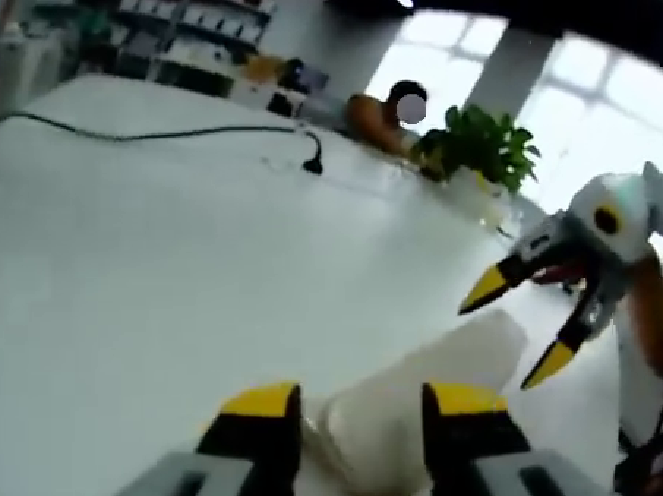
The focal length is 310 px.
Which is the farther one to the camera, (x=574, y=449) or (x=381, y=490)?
(x=574, y=449)

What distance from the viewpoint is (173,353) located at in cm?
13.3

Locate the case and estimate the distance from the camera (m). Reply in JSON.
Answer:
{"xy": [451, 357], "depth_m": 0.169}

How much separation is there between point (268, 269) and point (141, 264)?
96 millimetres

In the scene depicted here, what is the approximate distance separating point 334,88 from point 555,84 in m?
3.402

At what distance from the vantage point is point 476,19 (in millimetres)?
2552

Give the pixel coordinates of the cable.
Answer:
(166, 135)

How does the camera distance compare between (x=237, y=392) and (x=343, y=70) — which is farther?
(x=343, y=70)

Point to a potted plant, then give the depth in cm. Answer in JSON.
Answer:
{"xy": [473, 145], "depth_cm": 91.4}

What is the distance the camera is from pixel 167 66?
2.301m

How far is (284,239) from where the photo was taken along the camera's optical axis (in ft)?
0.921

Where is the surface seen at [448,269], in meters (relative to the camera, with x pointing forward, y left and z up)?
(0.396, -0.159, -0.030)

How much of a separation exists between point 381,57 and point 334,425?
15.290ft

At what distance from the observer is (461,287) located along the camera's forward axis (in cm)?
35.9

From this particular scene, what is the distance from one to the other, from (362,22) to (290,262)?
5.557 metres

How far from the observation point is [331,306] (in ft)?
0.732

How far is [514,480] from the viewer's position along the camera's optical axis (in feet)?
0.149

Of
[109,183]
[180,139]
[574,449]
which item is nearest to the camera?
[574,449]

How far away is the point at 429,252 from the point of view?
41.9 cm

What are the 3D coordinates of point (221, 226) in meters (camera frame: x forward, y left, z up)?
(0.253, 0.095, 0.019)
